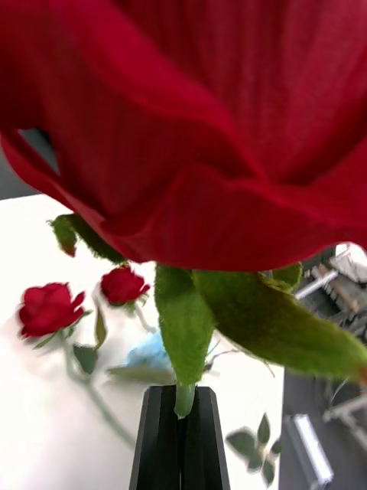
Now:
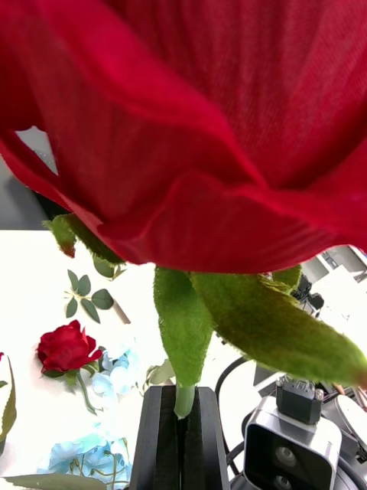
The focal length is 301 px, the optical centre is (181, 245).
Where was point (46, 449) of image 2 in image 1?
[122, 355]
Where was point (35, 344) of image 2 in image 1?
[98, 284]
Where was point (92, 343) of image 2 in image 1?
[141, 280]
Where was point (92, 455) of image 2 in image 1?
[158, 356]
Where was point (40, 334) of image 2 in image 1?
[99, 276]
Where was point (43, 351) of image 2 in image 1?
[106, 288]
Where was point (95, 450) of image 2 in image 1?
[160, 353]
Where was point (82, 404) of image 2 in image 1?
[140, 325]
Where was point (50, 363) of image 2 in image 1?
[113, 297]
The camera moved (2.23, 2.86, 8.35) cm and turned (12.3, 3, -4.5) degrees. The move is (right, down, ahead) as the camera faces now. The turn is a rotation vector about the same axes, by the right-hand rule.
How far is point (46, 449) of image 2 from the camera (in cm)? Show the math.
Match in image 1: (122, 355)
Lens distortion: too large to triangulate
Estimated depth ≈ 35.7 cm
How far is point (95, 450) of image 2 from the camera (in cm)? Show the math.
Match in image 1: (160, 353)
Lens distortion: too large to triangulate
Estimated depth ≈ 31.9 cm
